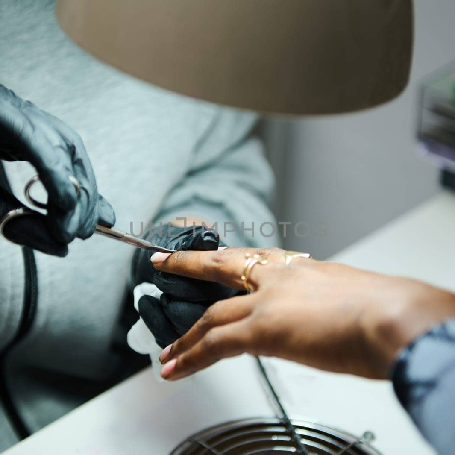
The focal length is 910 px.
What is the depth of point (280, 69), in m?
0.502
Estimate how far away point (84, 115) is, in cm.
62.7
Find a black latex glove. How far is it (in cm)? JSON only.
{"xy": [175, 286], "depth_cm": 59.8}
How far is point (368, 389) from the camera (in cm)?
72.2
